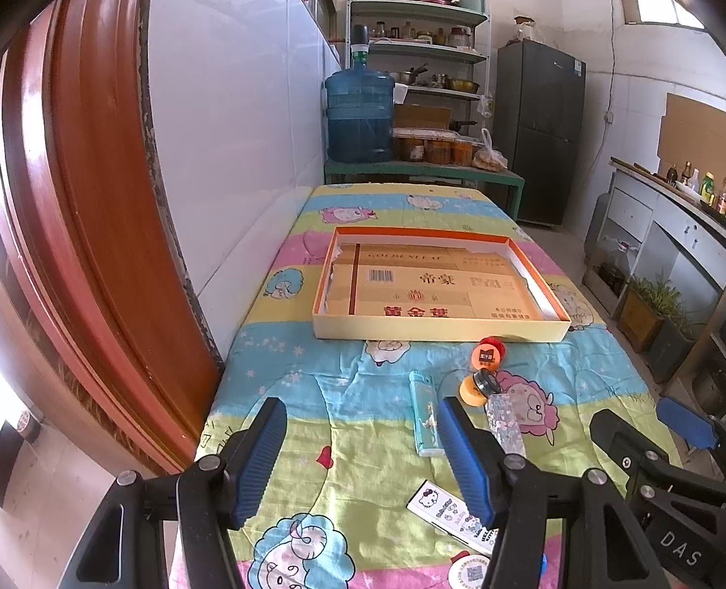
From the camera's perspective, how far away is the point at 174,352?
0.22 meters

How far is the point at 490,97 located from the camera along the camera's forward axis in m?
1.67

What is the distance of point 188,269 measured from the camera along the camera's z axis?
0.24m

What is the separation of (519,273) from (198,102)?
0.48m

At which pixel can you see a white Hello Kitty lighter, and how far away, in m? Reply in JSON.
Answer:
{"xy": [447, 514], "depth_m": 0.160}

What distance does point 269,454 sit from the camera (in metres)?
0.09

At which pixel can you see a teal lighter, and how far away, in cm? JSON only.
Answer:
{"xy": [426, 413], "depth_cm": 23.1}

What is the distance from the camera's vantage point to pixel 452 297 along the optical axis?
0.37 metres

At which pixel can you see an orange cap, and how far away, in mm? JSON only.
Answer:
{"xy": [469, 392], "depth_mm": 248}

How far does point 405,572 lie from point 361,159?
117.9 centimetres

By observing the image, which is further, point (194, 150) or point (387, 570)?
point (194, 150)

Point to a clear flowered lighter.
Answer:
(506, 422)

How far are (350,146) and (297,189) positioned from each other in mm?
556

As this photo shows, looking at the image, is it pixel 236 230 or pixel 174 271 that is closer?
pixel 174 271

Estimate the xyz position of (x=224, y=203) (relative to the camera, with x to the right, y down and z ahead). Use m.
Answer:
(-0.152, -0.104, 0.299)

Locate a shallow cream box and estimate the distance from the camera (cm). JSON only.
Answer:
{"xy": [440, 331], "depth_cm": 30.3}

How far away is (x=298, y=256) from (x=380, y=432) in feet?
1.06

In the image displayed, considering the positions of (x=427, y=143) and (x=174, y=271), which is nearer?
(x=174, y=271)

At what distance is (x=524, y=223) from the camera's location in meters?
2.10

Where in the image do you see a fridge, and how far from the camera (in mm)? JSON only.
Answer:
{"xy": [538, 129], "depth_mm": 1625}

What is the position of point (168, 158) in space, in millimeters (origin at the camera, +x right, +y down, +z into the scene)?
(-155, -114, 188)

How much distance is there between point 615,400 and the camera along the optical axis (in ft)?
0.77

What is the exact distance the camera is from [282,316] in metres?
0.35
